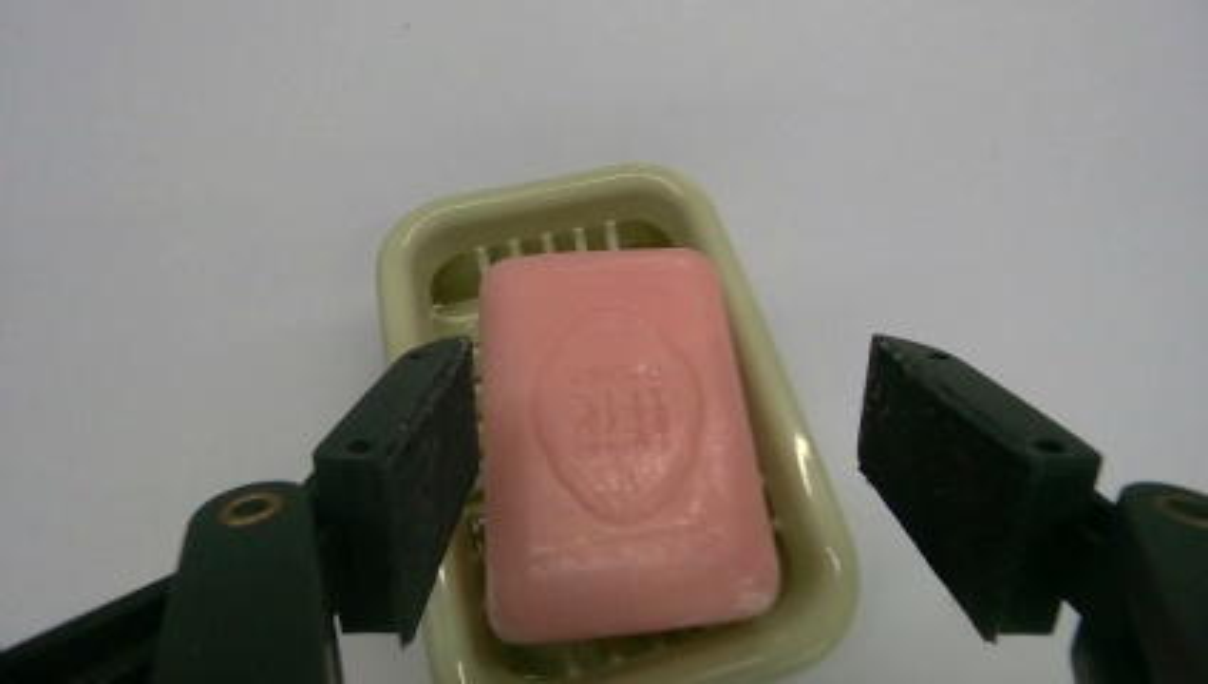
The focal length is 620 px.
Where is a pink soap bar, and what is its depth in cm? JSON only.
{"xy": [631, 548], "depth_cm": 11.0}
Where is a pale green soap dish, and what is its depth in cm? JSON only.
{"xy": [622, 206], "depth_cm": 16.4}
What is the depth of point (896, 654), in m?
0.14
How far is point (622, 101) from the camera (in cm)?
21.4
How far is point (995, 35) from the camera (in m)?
0.23
